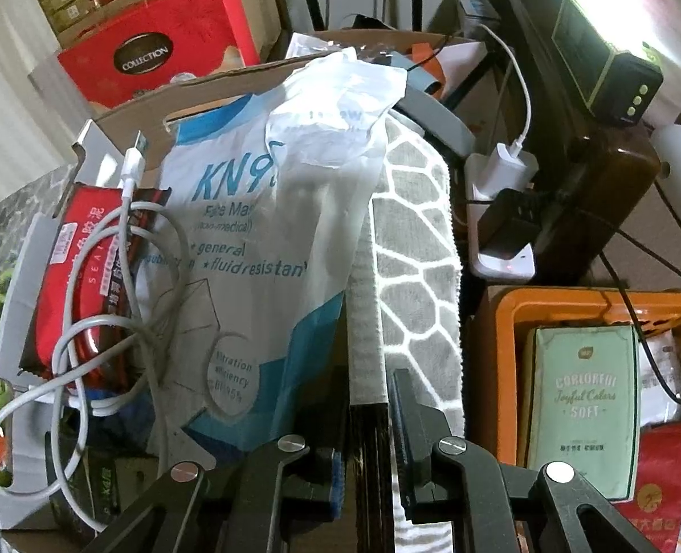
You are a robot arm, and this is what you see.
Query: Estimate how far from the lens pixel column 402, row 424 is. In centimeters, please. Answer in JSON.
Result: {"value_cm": 8.4}
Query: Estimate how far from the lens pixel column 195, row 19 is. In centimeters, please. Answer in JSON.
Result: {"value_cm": 37.9}
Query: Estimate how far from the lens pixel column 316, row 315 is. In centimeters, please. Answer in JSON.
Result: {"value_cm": 9.8}
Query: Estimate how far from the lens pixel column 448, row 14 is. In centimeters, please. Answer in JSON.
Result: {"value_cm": 70.8}
